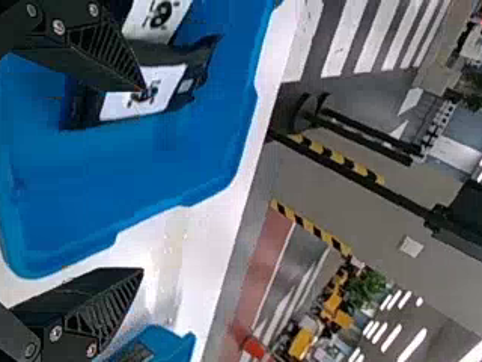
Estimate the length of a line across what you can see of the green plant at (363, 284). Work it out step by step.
Actual size: about 83.0 cm
Endpoints: (359, 276), (371, 301)
Size in pixels = sqrt((371 - 359)^2 + (301 - 276)^2) = 28 px
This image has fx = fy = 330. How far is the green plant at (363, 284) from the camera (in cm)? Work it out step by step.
Depth = focal length * actual size / size in pixels = 330 * 83.0 / 28 = 978.2 cm
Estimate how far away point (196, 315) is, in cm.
71.8
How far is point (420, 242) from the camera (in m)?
2.287
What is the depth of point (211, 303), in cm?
75.5
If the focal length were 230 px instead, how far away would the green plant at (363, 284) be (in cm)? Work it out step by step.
Depth = focal length * actual size / size in pixels = 230 * 83.0 / 28 = 681.8 cm
